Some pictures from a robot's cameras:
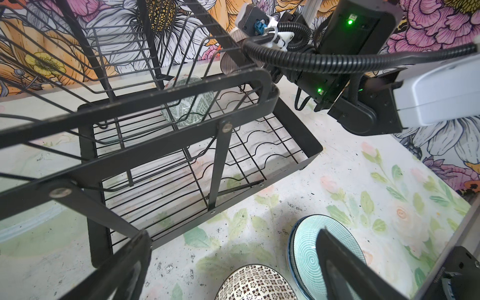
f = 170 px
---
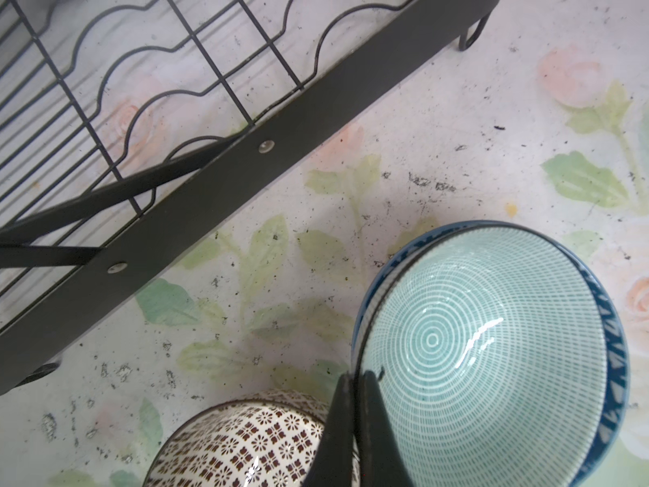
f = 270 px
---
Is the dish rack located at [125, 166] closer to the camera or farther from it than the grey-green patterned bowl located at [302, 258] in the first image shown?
closer
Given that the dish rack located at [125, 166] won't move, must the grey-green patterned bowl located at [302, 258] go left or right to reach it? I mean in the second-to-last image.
left
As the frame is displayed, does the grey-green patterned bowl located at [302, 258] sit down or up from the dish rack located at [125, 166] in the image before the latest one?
down
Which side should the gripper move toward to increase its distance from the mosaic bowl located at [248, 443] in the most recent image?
right
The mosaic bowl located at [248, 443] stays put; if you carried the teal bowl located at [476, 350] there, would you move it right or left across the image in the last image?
left
